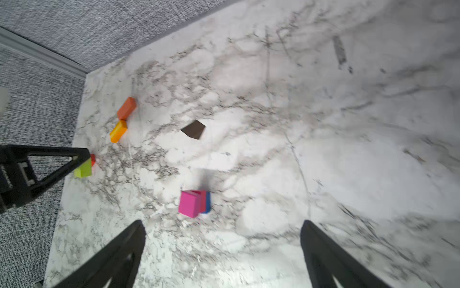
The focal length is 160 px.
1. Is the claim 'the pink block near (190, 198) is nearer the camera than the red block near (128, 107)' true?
yes
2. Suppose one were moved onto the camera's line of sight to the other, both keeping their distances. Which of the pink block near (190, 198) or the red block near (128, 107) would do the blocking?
the pink block
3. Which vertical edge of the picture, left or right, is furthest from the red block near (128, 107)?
right
